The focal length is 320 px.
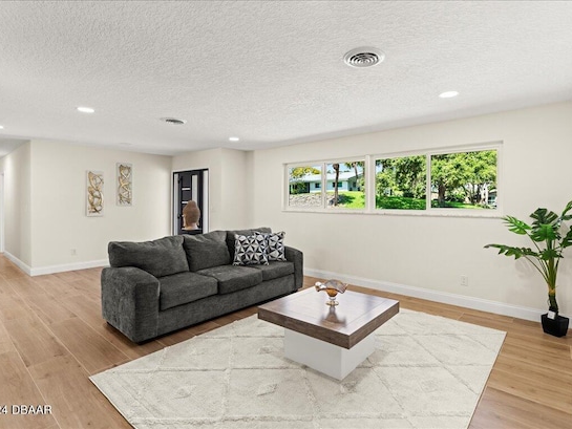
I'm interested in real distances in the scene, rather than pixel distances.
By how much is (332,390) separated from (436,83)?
264 cm

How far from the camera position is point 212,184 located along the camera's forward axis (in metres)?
6.40

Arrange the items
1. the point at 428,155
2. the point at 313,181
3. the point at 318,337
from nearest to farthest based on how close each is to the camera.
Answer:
the point at 318,337 < the point at 428,155 < the point at 313,181

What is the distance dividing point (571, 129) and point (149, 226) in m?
7.40

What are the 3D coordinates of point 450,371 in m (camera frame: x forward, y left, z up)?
(2.38, -1.27, -1.21)

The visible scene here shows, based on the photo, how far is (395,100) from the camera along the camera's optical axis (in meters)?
3.21

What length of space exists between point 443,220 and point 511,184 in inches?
33.9

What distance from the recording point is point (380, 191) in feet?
15.5

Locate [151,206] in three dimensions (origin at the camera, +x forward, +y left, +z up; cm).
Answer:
(737, 300, 19)

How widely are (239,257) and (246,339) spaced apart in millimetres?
1307

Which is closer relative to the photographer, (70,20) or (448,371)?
(70,20)

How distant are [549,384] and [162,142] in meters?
5.96

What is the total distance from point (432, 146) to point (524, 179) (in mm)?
1113

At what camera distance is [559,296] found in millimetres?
3147

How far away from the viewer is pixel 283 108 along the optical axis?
3.62 meters

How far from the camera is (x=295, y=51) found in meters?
2.26

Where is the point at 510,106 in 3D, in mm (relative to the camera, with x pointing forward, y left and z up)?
(3315, -2437, 1171)

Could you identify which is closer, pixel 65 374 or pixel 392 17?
pixel 392 17

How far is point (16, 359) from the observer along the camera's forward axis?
9.00 ft

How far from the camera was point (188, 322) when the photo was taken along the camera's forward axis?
3.26 meters

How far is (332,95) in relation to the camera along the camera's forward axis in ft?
10.3

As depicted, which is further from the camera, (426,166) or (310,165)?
(310,165)

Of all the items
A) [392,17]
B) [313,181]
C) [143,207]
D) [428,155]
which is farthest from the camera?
[143,207]
